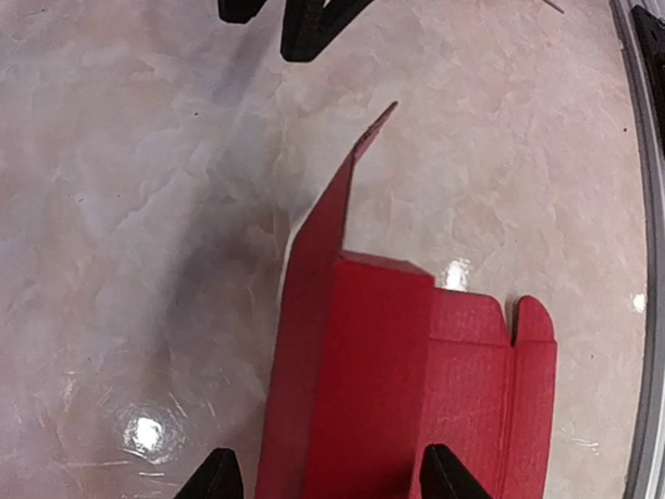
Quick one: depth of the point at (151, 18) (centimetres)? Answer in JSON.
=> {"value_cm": 20.2}
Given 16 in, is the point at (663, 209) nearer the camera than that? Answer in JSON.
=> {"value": true}
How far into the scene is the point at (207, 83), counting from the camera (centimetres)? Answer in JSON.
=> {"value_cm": 19.6}
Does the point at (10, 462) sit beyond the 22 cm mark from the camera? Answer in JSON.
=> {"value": false}
